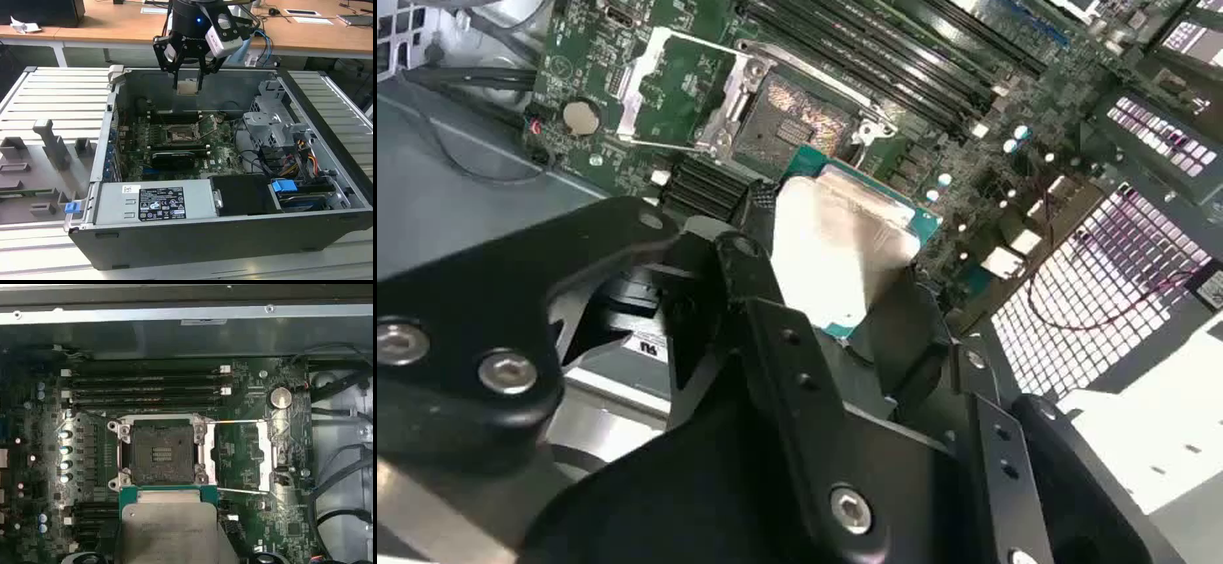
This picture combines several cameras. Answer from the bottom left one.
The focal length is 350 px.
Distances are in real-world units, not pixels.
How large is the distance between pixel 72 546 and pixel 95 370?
16.5cm

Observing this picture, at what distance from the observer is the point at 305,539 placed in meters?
0.345

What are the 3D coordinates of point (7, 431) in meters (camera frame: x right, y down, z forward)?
(-0.172, 0.008, 0.319)

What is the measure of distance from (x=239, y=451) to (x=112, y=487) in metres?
0.125

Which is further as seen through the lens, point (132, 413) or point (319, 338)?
point (132, 413)

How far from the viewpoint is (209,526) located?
0.544 ft

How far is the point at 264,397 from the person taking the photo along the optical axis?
34.3 centimetres

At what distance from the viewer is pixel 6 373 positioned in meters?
0.320

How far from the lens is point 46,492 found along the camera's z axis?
12.71 inches

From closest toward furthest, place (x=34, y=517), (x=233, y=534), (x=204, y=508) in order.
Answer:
(x=233, y=534), (x=204, y=508), (x=34, y=517)

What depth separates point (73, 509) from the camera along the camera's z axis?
311 mm

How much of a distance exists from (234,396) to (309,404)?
2.83 inches

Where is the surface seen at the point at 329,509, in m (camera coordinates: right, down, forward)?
(0.138, 0.083, 0.361)

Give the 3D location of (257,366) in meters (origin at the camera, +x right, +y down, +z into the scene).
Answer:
(0.068, -0.055, 0.343)

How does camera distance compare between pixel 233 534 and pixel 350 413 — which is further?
pixel 350 413

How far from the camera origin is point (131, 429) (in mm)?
328

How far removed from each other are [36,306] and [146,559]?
142mm

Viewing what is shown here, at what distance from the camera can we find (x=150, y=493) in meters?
0.172

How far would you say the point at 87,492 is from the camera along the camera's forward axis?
32.6 centimetres

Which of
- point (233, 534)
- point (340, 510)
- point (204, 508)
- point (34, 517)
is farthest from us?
point (340, 510)

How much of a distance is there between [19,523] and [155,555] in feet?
0.696

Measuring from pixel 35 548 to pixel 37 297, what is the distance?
0.796 ft

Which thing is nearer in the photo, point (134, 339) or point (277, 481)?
point (134, 339)
